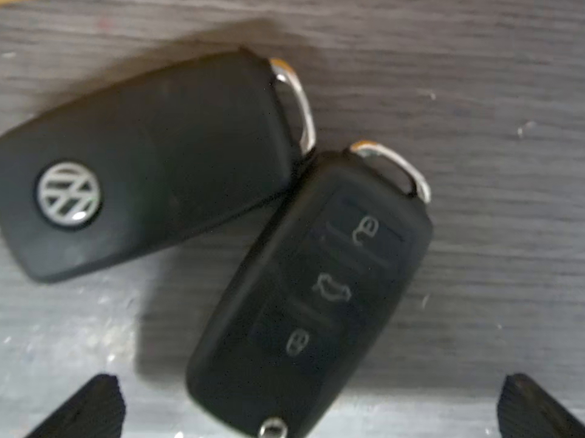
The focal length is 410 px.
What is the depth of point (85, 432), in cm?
8.0
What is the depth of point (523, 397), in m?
0.084
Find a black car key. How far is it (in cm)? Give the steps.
Position in the image: (317, 287)
Edges: (251, 249), (379, 332)
Size in pixels = sqrt((379 - 251)**2 + (332 - 249)**2) = 153 px
Real size ~ 3.2 cm
Distance from the camera = focal length * real size / size in pixels = 410 * 3.2 / 153 = 8.6 cm
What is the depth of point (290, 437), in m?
0.091
